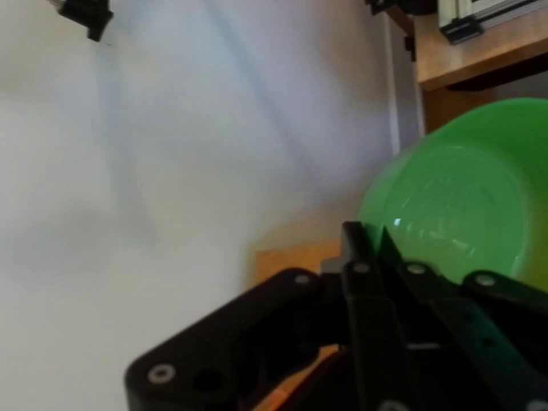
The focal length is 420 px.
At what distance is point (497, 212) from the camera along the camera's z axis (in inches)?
8.15

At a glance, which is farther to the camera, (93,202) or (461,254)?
(93,202)

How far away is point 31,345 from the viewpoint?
494 millimetres

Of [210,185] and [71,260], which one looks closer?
[71,260]

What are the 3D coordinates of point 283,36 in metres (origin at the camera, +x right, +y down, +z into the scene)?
(0.020, -0.331, 0.820)

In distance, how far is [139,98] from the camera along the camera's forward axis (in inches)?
24.58

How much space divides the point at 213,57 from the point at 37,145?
0.32 m

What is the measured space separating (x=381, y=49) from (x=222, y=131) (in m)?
0.54

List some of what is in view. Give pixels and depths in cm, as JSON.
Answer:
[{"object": "green bowl", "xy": [460, 200], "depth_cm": 20.6}]

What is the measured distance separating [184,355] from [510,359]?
66 mm

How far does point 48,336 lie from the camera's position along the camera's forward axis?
50.7 cm

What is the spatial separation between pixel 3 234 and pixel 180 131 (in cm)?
27.9

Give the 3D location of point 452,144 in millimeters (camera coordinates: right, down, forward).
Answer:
(85, -29, 198)

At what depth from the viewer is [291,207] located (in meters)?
0.79

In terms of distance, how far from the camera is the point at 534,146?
18.4cm

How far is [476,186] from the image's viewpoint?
8.05 inches

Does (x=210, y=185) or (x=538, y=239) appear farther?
(x=210, y=185)

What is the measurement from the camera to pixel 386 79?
102.6 centimetres
